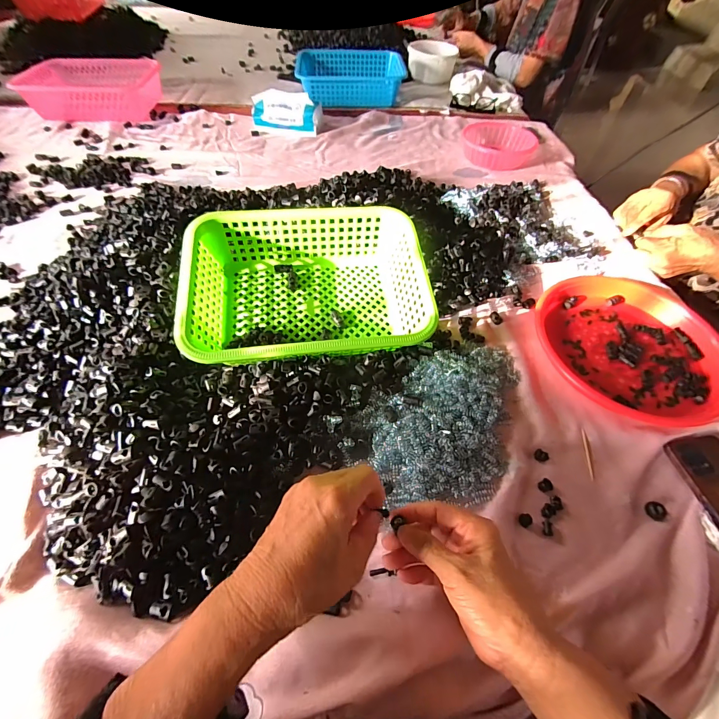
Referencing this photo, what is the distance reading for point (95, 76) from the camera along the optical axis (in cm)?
94.4

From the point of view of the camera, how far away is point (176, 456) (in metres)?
0.34

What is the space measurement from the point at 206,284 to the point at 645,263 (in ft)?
2.37

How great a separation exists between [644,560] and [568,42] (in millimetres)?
1432

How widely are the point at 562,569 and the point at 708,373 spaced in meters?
0.37

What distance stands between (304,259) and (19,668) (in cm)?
50.4

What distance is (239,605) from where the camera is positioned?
0.20 metres

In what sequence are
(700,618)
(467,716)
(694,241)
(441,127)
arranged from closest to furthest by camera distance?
(467,716), (700,618), (694,241), (441,127)

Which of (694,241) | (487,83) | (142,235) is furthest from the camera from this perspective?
(487,83)

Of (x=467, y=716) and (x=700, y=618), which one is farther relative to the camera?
(x=700, y=618)

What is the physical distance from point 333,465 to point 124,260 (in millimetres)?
391

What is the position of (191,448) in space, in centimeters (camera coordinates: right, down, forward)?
(-17.3, 9.2, 34.9)

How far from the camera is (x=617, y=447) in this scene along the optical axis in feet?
1.34

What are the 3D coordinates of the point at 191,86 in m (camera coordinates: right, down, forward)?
(-0.499, -0.810, 1.005)

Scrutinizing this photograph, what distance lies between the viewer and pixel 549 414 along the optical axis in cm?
43.2

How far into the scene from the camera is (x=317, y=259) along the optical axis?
1.704 feet

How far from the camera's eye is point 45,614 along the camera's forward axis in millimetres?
289

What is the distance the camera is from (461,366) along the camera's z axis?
43.7 centimetres

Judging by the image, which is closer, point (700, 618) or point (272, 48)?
point (700, 618)

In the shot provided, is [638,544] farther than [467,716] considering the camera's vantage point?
Yes

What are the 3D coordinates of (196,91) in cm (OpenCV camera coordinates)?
(-47.7, -78.8, 99.3)

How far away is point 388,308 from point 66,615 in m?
0.46

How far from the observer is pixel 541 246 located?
60.7 centimetres
